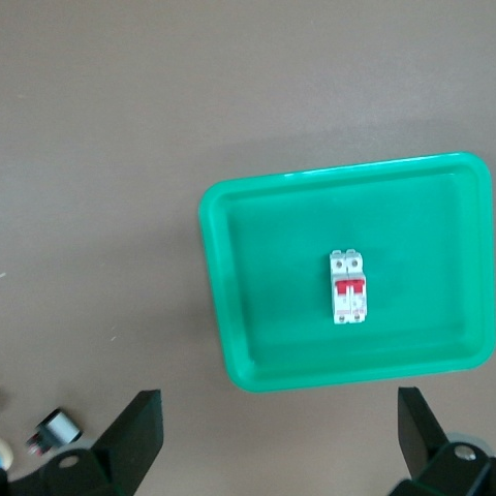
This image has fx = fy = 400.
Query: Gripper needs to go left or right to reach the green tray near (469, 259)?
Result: right
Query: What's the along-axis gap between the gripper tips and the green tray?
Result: about 0.321 m
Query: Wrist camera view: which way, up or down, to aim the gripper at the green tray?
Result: up
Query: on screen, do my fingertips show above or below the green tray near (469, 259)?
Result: below
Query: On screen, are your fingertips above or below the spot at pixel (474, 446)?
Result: above
